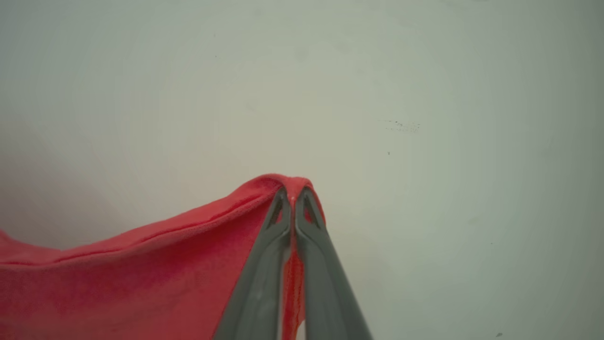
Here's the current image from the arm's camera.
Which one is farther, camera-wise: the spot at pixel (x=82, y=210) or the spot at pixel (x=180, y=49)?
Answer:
The spot at pixel (x=82, y=210)
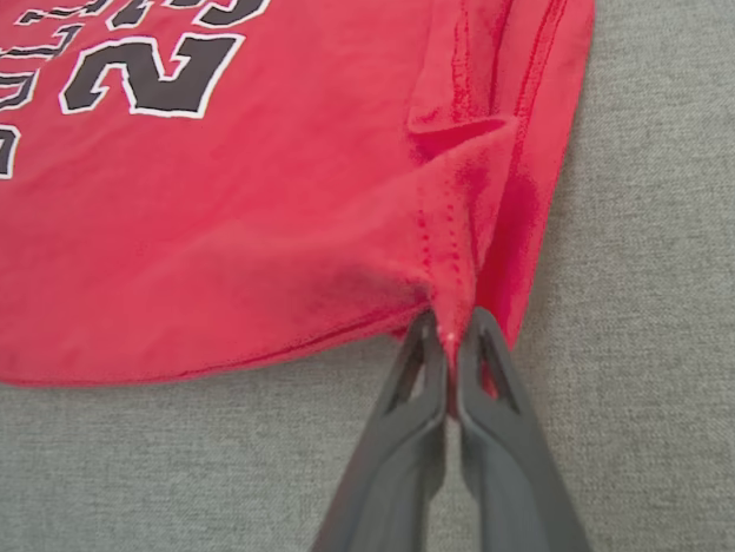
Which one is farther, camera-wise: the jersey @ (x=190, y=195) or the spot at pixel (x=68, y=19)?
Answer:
The spot at pixel (x=68, y=19)
